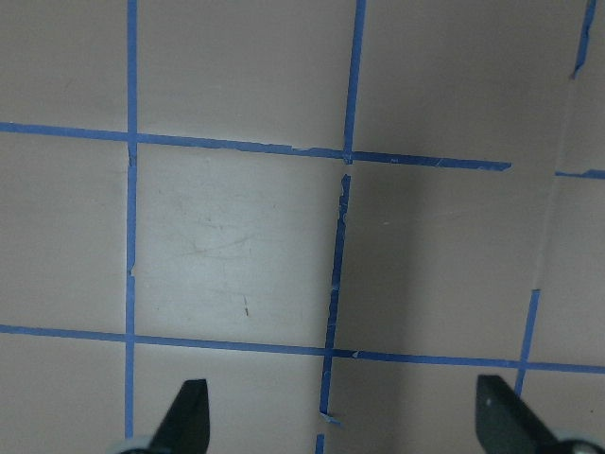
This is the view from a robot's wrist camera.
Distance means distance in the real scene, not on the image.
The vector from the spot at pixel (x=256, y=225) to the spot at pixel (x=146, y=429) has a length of 30.0 centimetres.
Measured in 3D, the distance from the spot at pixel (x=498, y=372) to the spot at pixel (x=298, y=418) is 25.7 centimetres.
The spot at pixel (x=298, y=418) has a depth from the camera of 55.3 centimetres.
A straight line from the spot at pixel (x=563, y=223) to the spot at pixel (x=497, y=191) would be 8.9 centimetres long.
